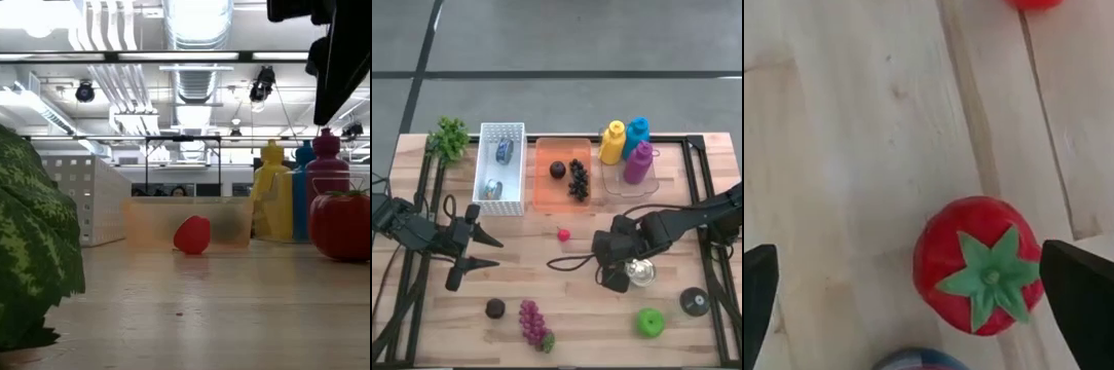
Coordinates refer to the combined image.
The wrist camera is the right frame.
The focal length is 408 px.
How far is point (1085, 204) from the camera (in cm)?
23.2
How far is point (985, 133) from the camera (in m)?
0.233
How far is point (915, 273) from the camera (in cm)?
19.5
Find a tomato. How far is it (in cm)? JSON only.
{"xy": [982, 264], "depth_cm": 17.6}
